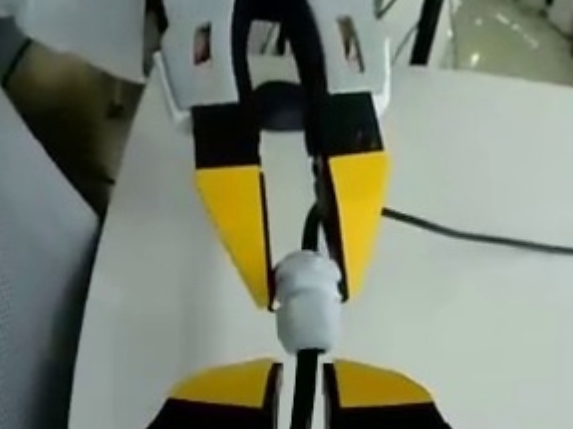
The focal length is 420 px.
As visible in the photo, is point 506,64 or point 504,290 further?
point 506,64

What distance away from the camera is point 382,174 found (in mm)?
151

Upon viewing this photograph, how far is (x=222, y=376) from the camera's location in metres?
0.095

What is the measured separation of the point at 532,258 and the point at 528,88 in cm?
36.6

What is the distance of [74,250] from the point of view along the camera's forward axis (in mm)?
295

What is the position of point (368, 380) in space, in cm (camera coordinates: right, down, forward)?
(1.9, 4.0, 9.5)

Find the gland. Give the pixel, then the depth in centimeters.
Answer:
(310, 288), 13.4 centimeters

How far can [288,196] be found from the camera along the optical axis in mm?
361

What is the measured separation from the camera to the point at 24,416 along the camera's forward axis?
21.2cm

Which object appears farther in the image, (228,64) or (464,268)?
(464,268)

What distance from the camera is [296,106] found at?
0.411 m

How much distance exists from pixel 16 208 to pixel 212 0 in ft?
0.667

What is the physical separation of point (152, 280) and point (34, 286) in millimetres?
86

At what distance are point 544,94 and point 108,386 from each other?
68.1cm

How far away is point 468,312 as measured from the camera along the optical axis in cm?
29.7

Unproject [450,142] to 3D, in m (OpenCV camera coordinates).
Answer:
(0.182, -0.076, 0.443)

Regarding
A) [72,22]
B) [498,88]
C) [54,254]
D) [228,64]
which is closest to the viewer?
[228,64]

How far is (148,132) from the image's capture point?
39.9 cm
